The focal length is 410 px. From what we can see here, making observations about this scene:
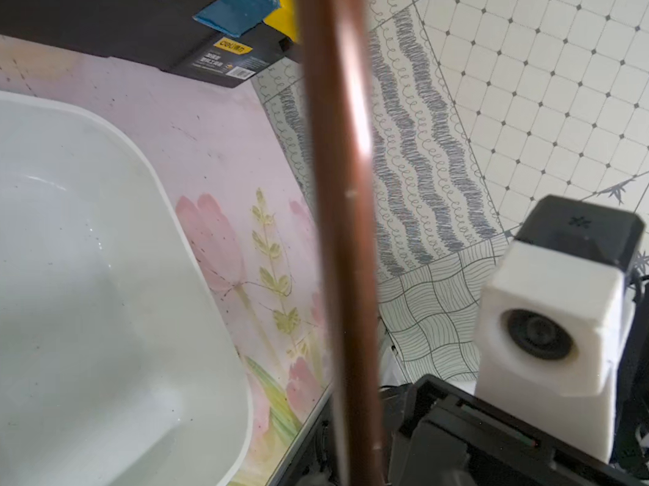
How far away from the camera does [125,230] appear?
0.339 metres

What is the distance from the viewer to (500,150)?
2.026 ft

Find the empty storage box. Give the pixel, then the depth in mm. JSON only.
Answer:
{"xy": [27, 288], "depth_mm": 287}

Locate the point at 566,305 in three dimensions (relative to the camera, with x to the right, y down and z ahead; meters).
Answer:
(0.060, 0.015, 0.094)

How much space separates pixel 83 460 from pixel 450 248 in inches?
22.18

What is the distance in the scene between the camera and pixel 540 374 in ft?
0.357

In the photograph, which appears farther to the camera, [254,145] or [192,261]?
[254,145]

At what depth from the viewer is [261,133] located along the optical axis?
2.089 ft

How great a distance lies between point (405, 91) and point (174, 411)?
53.7cm

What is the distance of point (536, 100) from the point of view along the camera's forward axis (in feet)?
1.909

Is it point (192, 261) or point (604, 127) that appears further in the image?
point (604, 127)

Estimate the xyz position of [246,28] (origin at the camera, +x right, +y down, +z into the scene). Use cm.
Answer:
(-7.2, -19.7, 43.3)

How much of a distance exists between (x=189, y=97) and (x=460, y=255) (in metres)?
0.457

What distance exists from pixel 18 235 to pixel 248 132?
350 millimetres

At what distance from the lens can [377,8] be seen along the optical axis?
65.0 centimetres

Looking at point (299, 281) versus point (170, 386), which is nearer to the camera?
point (170, 386)

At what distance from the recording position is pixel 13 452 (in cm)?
24.7

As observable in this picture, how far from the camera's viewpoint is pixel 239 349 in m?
0.426
